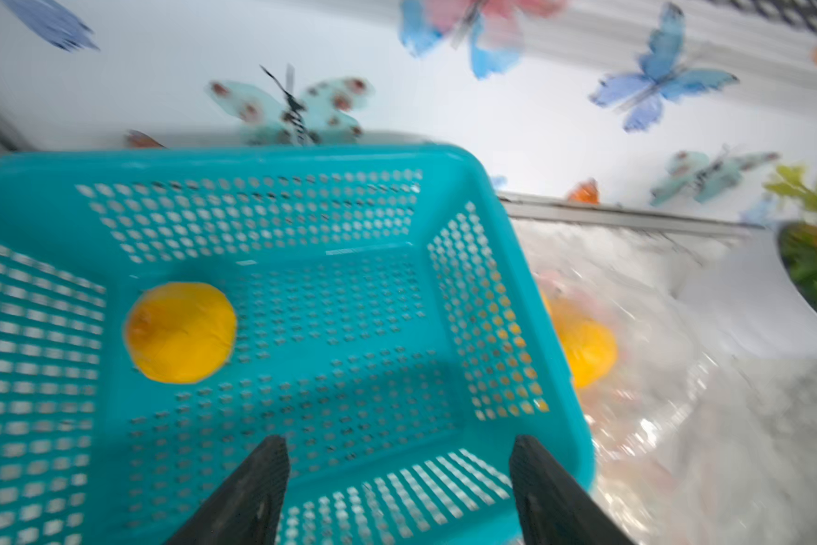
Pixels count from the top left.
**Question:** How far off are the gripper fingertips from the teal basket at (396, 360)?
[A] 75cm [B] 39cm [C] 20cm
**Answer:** C

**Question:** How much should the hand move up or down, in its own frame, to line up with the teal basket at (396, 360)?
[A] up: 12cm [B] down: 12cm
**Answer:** B

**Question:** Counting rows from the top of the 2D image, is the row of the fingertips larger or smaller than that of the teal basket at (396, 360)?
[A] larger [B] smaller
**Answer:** A

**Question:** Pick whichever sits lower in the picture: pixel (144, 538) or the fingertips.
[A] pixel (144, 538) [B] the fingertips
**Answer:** A

